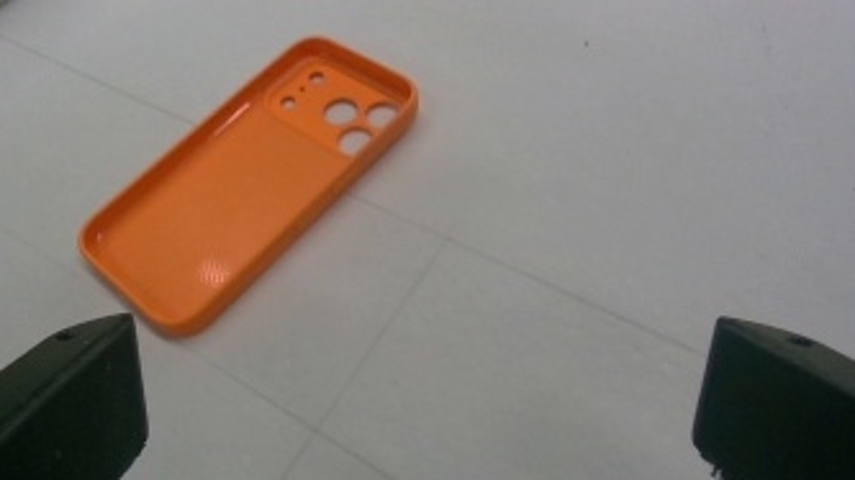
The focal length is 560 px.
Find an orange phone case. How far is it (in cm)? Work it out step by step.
Position in the image: (188, 234)
Edge pixels: (126, 295), (364, 57)
Size in the image = sqrt((364 - 126)**2 + (295 - 57)**2) = 337 px
Physical size ~ 15.6 cm
Depth = focal length * physical size / size in the image = 560 * 15.6 / 337 = 25.9 cm
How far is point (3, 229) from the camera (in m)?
0.26
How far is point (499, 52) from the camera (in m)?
0.27
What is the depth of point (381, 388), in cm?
20.2
